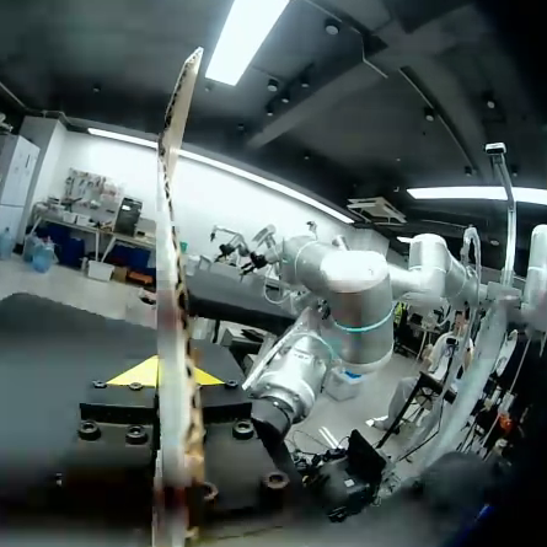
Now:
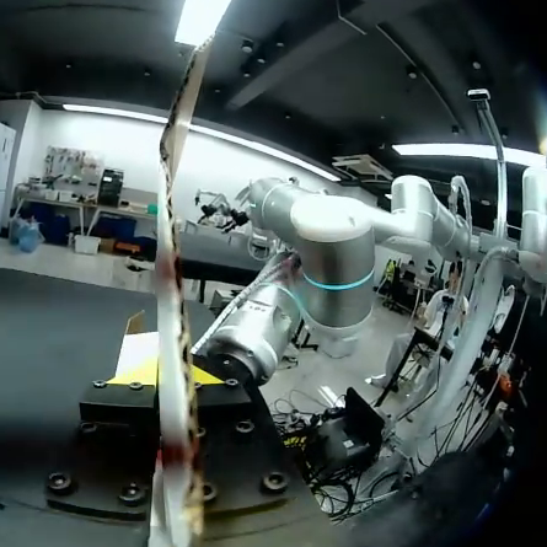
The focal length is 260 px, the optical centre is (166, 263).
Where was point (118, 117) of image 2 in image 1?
[141, 146]
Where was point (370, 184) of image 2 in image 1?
[383, 227]
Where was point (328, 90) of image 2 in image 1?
[348, 132]
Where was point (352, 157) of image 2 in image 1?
[367, 200]
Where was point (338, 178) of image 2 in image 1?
[352, 220]
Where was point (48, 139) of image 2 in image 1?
[70, 161]
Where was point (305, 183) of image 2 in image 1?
[322, 228]
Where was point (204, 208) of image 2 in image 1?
[222, 247]
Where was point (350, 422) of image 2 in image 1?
[353, 462]
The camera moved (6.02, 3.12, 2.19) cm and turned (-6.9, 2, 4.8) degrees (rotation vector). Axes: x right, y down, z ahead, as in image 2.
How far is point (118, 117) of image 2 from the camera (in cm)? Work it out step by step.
Match in image 1: (141, 146)
Lens distortion: too large to triangulate
Depth by eye ≈ 439.2 cm
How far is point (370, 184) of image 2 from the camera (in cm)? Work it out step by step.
Match in image 1: (383, 227)
Lens distortion: too large to triangulate
Depth by eye ≈ 451.4 cm
